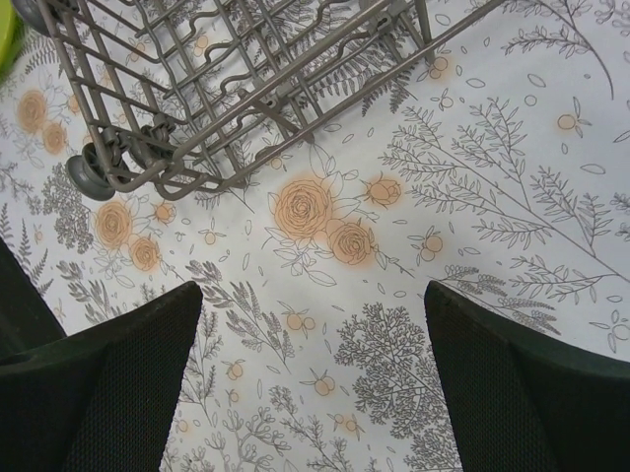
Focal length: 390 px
What's the camera depth reading for pixel (x=192, y=359)?
A) 11.6 inches
B) 50.6 inches
C) 24.3 inches
-> A
Report the depth value at the wheel seen at (x=93, y=174).
A) 8.0 inches
B) 4.3 inches
-> A
How far from the camera would you say pixel (x=525, y=236) is?
A) 8.6 inches
B) 13.4 inches
C) 5.5 inches
-> A
Tell me the distance from the viewpoint to pixel (x=330, y=263).
A) 6.4 inches
B) 10.2 inches
-> B
Give me the depth of pixel (x=605, y=99).
A) 28.7 inches
B) 15.2 inches
C) 8.1 inches
D) 4.3 inches
-> C
What distance is pixel (x=200, y=260) from the camera at?
A) 11.6 inches
B) 18.3 inches
-> A
